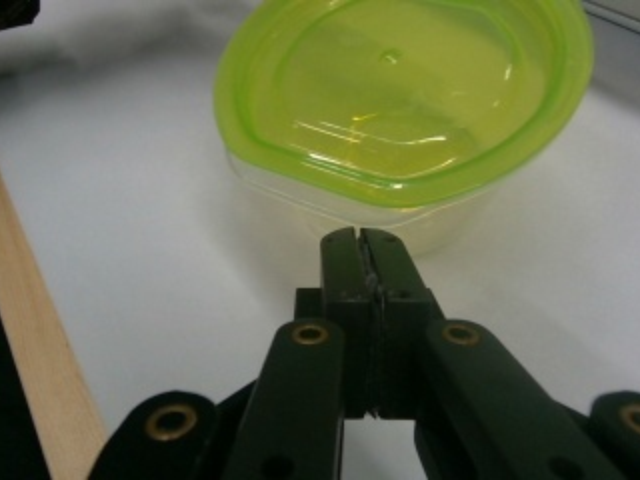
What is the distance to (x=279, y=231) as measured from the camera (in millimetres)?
178

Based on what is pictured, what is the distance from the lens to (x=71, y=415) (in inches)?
6.19

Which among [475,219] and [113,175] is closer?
[475,219]

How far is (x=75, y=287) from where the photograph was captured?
0.183 metres

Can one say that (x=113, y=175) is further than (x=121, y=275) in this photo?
Yes

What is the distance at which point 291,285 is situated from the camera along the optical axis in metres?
0.165

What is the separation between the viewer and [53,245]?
0.196 m

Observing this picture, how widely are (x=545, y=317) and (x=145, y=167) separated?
0.182 m

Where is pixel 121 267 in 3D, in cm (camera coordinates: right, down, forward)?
(-8.4, 1.1, 18.3)

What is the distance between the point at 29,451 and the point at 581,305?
0.676ft

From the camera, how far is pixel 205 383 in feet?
0.504

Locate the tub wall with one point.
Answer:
(379,215)

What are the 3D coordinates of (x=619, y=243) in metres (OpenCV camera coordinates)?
(0.104, 0.001, 0.149)

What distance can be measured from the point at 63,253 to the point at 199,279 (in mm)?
69

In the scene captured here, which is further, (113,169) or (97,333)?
(113,169)

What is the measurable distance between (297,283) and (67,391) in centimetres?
9.5

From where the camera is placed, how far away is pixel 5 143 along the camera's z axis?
9.25 inches

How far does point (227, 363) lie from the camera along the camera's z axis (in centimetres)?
15.6
